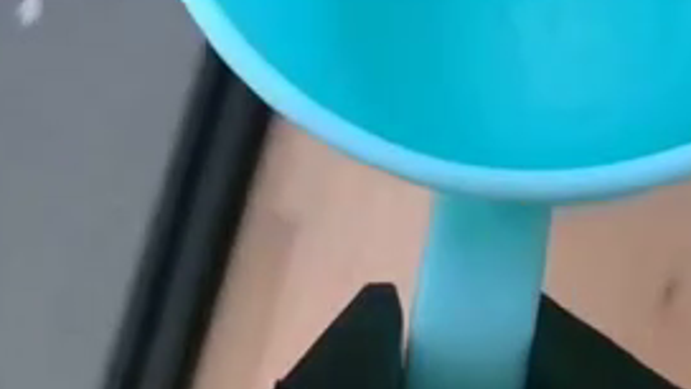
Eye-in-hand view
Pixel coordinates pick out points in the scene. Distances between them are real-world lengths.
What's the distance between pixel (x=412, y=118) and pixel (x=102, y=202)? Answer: About 122.3 centimetres.
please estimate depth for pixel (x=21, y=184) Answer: About 133.2 centimetres.
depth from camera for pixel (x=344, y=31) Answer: About 11.2 centimetres.
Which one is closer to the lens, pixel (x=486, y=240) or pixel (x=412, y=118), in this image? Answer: Pixel (x=486, y=240).
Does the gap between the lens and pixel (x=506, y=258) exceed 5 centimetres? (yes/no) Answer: Yes.
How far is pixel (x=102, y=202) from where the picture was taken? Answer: About 127.7 centimetres.
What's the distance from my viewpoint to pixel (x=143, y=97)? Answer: About 127.3 centimetres.
